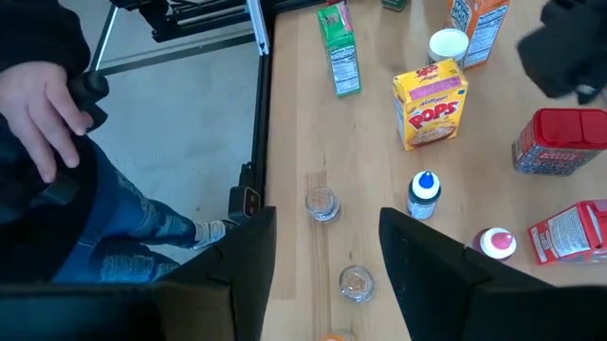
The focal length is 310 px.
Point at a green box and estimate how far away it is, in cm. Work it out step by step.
Location: (339, 47)
Opposite edges: (326, 52), (355, 46)
Size in the image = sqrt((355 - 326)^2 + (52 - 46)^2) = 30 px
True size ≈ 4.0 cm
Depth = focal length * true size / size in the image = 310 * 4.0 / 30 = 41.3 cm
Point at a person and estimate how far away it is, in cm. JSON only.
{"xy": [39, 104], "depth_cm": 32.3}
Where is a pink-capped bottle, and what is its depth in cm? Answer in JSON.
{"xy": [494, 243], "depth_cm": 28.6}
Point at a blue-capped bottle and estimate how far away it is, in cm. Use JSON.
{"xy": [424, 193], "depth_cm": 32.5}
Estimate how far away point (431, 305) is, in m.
0.072
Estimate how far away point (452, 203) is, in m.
0.402
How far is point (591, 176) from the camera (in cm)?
37.1
